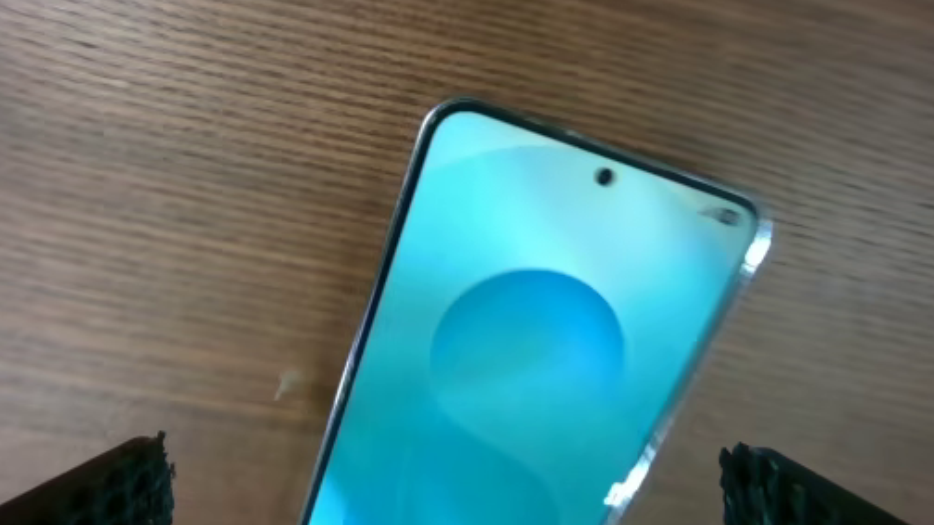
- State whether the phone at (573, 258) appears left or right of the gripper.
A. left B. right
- B
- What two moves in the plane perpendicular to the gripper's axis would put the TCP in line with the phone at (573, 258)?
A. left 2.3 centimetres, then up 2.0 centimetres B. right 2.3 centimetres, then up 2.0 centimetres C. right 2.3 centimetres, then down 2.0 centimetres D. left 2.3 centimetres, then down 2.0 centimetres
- B
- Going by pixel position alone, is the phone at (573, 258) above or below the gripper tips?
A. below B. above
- B
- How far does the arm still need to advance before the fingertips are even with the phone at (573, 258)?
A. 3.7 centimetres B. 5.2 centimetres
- A
